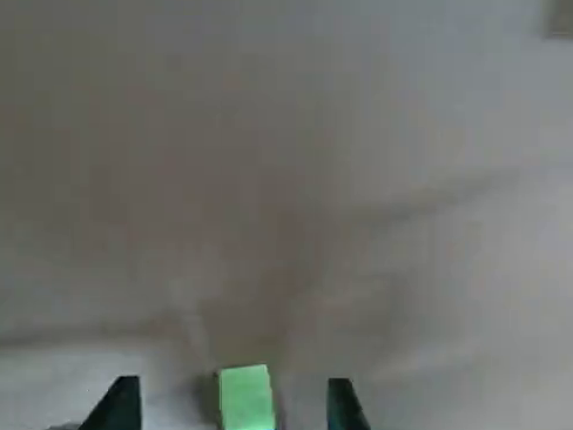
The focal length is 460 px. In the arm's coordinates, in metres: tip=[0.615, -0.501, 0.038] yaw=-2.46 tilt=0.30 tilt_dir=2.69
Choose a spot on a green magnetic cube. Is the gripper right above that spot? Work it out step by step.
Green magnetic cube: at (244, 398)
Going straight down, the gripper lands at: (230, 336)
Offset right in the picture: about 0.003 m
Offset up in the picture: about -0.020 m
Picture right, in the arm's axes = (cos(yaw), sin(yaw)) = (cos(-2.46), sin(-2.46)) = (-0.777, -0.630)
Picture up, in the arm's axes = (-sin(yaw), cos(yaw)) = (0.630, -0.777)
Move = offset right * picture right + offset up * picture up = 0.003 * (-0.777, -0.630) + (-0.020) * (0.630, -0.777) = (-0.015, 0.014) m
Target = tip + move = (0.615, -0.501) + (-0.015, 0.014) = (0.600, -0.487) m
Length of the move = sqrt((-0.015)^2 + 0.014^2) = 0.021 m
Lined up (within 0.02 m)? 0.021 >= 0.02, so no
